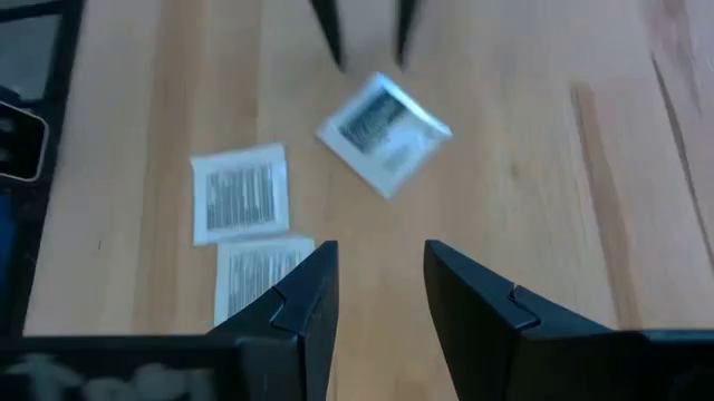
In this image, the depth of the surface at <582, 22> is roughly 0.20 m.
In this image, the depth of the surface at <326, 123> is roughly 0.21 m.
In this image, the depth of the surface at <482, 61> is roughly 0.21 m.
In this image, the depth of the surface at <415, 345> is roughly 0.18 m.
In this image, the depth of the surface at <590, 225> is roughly 0.18 m.
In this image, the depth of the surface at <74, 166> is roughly 0.23 m.
